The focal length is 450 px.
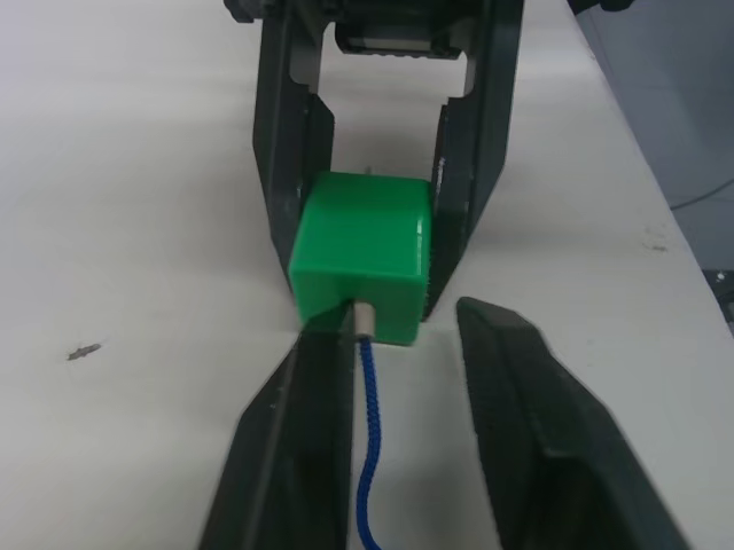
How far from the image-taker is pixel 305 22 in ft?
0.353

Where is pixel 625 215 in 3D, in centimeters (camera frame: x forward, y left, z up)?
(14.6, -8.4, 1.9)

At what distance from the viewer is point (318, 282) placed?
98mm

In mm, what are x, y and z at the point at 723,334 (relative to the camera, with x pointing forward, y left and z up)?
(121, -97, -16)

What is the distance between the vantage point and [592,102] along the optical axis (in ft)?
0.594

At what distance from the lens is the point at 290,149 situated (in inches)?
4.02

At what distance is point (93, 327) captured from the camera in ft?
0.392

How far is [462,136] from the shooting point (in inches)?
3.87

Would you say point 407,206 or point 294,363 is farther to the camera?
point 407,206

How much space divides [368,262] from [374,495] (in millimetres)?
50

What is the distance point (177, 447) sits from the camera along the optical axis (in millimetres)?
102

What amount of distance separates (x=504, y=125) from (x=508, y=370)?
5.6cm

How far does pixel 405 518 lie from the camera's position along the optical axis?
3.69 inches

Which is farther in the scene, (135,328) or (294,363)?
(135,328)

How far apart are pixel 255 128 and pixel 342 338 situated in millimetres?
57

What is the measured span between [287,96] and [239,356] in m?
0.064

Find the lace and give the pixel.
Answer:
(373, 434)
